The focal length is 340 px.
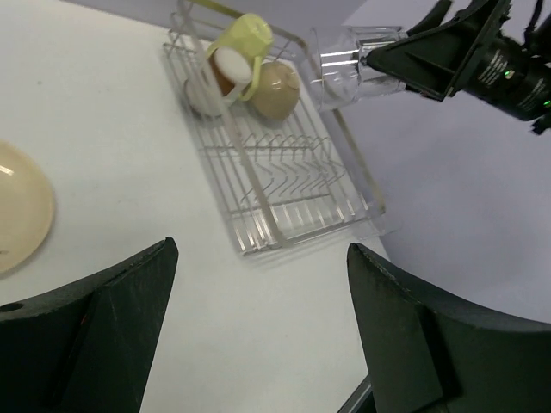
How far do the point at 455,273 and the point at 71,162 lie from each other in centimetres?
76.6

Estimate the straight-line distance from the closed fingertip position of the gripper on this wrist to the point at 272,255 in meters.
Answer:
0.402

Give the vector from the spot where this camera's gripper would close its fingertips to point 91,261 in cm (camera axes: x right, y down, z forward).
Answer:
(-19.1, 3.9, 21.2)

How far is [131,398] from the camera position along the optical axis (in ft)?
0.345

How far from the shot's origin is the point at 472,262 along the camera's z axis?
0.728 m

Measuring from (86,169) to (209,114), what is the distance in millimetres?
215

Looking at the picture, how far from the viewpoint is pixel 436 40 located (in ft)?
0.993

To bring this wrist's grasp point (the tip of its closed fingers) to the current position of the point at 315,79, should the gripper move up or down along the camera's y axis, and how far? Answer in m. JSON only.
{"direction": "up", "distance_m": 0.147}

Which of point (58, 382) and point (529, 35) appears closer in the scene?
point (58, 382)

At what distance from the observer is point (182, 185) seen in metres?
0.483

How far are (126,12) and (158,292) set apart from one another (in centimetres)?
56.2

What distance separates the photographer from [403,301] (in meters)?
0.086

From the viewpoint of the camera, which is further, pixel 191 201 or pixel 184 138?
pixel 184 138

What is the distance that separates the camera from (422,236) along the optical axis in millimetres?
785

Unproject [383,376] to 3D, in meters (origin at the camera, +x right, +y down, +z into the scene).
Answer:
(0.033, 0.051, 0.101)

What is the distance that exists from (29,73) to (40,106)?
0.151 feet

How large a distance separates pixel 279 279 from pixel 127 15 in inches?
19.17

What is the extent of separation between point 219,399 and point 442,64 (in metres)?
0.431

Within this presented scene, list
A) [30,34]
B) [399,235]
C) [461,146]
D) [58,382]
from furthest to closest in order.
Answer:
[399,235] > [461,146] > [30,34] > [58,382]

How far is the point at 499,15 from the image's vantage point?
283mm

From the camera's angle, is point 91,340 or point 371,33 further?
point 371,33

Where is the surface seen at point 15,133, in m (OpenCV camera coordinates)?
(-0.280, -0.081, 0.360)

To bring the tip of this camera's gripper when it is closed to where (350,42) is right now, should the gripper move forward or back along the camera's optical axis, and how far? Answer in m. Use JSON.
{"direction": "forward", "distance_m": 0.171}

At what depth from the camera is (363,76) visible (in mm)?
331

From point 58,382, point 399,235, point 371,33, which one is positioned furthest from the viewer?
point 399,235

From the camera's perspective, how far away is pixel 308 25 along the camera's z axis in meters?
0.769

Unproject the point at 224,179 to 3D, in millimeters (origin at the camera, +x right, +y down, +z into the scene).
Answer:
(-80, -47, 543)
